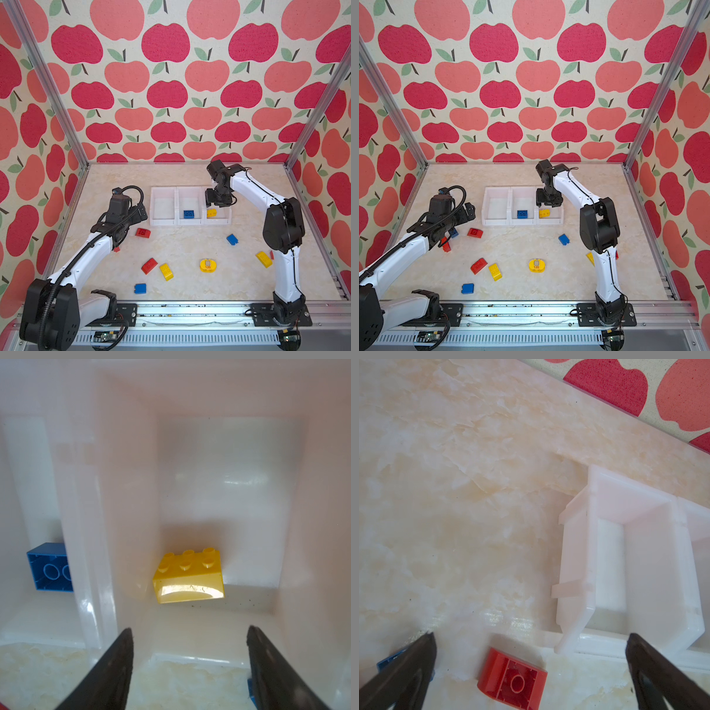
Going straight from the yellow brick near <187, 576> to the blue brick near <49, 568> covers eleven centimetres.
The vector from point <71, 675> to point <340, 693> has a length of twenty-six centimetres.
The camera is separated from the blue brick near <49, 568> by seventeen centimetres.
